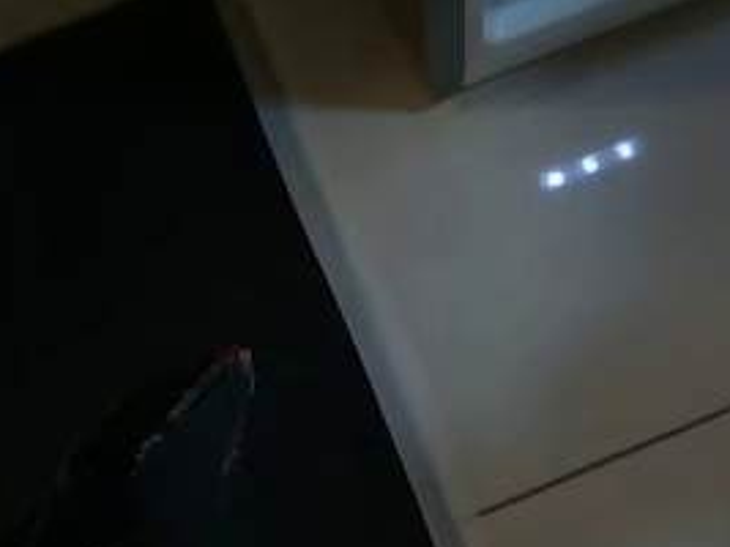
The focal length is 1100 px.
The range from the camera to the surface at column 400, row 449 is 0.686 meters.
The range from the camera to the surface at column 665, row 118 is 0.697 meters.
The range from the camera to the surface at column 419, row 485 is 0.683 meters.
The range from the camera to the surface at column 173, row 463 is 0.091 meters.
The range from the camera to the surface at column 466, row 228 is 0.700 meters.
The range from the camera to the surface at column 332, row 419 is 0.691 meters.
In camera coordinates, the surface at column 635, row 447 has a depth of 0.673 meters.
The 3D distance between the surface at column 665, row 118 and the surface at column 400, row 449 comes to 0.272 meters.
